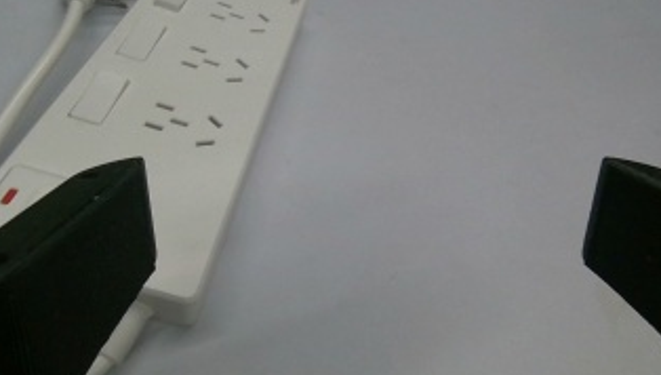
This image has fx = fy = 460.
Query: 47 cm: is the strip @ (177, 119) farther than that from the camera?
Result: no
Query: depth of the surface at (577, 298)
Answer in centimetres.
Result: around 24.3 cm
Query: How far from the strip @ (177, 119) is the surface at (436, 121)? Answer in centimetres.
Result: around 16.1 cm
Query: Range to the surface at (436, 121)? Answer in centimetres.
Result: around 29.1 cm
Query: Work out how far the surface at (619, 51) is from the camera's viewpoint. Answer in centimetres.
Result: around 42.2 cm
